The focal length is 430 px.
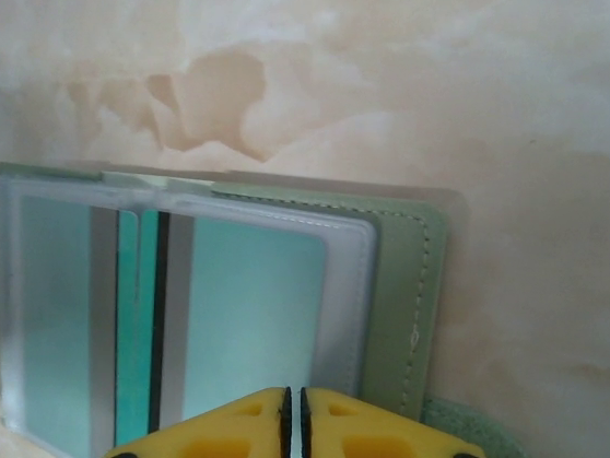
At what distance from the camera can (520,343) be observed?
0.277ft

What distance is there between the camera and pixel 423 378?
0.300 ft

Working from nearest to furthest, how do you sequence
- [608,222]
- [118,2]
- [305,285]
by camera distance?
1. [608,222]
2. [305,285]
3. [118,2]

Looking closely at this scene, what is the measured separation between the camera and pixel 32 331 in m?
0.14

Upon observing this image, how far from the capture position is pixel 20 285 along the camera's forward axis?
146 mm

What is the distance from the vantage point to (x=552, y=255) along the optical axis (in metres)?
0.08

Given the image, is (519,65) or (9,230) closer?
(519,65)

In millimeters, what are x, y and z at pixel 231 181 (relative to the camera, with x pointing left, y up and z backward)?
(19, 12, -113)

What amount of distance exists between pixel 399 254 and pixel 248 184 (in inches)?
1.68

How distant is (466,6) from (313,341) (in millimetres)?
77

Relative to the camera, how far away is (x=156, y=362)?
0.12 metres

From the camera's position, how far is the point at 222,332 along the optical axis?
11.0 cm

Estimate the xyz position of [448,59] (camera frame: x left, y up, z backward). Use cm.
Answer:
(-2.9, 3.4, -8.8)

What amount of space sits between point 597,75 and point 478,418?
6.8 centimetres

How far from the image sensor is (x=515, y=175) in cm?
8.3

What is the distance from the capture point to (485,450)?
0.286 ft

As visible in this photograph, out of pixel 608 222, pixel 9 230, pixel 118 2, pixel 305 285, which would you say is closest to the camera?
pixel 608 222

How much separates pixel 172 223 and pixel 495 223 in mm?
79

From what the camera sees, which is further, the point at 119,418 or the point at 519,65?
the point at 119,418

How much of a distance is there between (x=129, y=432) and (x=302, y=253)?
83 mm

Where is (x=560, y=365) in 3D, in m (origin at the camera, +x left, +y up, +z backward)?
(-0.049, -0.026, -0.082)

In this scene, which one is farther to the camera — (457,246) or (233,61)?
(233,61)
